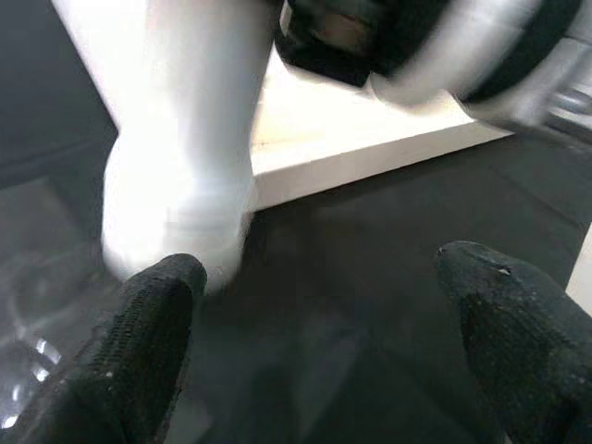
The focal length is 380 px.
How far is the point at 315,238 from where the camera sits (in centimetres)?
19.5

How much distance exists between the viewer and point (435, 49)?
0.081 m

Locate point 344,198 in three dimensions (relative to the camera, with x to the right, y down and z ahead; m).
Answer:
(0.026, -0.014, 0.221)

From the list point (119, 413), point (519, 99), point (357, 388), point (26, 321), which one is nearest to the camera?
point (119, 413)

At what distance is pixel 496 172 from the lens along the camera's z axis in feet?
0.995

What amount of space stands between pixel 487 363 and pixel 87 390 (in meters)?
0.072

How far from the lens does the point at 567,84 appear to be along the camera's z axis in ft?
0.312

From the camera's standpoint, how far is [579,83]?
0.096 metres

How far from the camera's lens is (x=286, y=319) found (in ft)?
0.528

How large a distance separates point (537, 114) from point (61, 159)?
7.47 inches

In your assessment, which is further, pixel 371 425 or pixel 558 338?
pixel 371 425

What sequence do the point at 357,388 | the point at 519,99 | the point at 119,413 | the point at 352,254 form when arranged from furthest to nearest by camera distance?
the point at 352,254, the point at 357,388, the point at 519,99, the point at 119,413

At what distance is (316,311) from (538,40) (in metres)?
0.127

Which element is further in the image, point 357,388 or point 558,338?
point 357,388

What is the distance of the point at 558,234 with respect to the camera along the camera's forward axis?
27.6 cm

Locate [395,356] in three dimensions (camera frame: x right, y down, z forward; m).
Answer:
(0.042, 0.061, 0.169)

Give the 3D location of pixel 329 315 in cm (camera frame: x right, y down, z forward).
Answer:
(1.3, 4.3, 17.1)

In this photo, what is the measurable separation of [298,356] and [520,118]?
0.379 ft

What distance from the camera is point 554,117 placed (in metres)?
0.102

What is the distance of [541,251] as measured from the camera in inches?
10.13

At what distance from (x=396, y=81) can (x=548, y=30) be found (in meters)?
0.035

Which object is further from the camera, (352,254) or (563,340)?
(352,254)

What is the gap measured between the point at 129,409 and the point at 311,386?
0.098 metres
